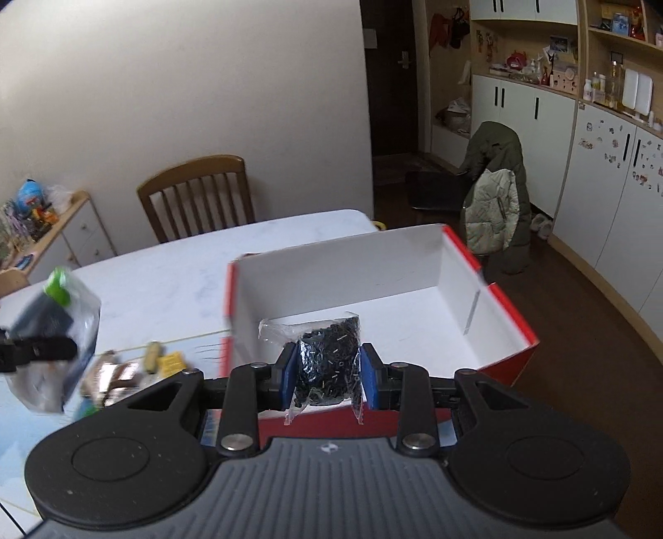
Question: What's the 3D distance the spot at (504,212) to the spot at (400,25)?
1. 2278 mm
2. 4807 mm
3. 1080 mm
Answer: 1

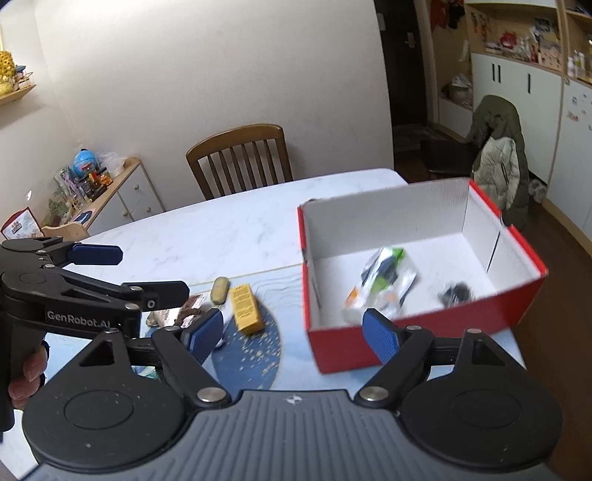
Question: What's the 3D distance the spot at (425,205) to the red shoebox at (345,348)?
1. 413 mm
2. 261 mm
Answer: 2

